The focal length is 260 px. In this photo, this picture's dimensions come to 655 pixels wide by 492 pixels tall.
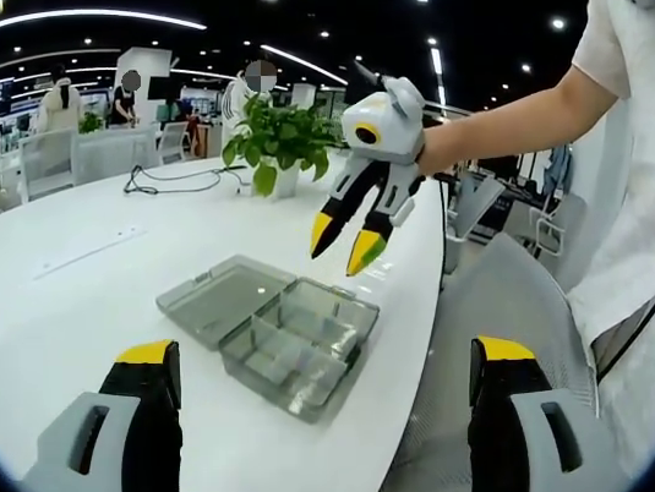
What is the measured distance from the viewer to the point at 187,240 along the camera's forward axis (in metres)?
0.463

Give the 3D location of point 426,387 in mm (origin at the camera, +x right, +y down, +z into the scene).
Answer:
(119, 172, 261)

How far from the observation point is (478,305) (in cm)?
31.2

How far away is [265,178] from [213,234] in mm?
251

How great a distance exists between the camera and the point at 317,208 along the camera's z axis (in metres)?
0.741

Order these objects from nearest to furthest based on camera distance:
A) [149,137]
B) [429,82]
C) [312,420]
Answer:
1. [312,420]
2. [149,137]
3. [429,82]

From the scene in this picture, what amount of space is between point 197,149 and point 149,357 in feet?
16.460

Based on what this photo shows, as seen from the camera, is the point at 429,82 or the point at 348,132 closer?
the point at 348,132

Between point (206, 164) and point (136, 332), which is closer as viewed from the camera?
point (136, 332)

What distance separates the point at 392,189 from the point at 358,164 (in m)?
0.057

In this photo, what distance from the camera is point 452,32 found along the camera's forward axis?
8.639 ft

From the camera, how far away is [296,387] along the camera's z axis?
0.237 meters

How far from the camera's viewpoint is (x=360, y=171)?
276 millimetres

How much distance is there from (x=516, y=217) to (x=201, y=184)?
292.3cm

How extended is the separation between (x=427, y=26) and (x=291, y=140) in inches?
160.49

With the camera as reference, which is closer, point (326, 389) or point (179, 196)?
point (326, 389)

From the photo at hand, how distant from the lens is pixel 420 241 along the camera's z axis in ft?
2.089

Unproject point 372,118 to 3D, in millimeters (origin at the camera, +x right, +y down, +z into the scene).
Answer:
(42, -117, 214)

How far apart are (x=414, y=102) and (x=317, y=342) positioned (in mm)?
285

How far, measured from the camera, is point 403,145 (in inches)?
8.94

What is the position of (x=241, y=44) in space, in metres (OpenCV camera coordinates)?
(-1.730, -4.041, 3.823)

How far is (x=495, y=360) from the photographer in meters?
0.081

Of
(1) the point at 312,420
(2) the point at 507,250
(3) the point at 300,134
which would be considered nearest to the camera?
(1) the point at 312,420
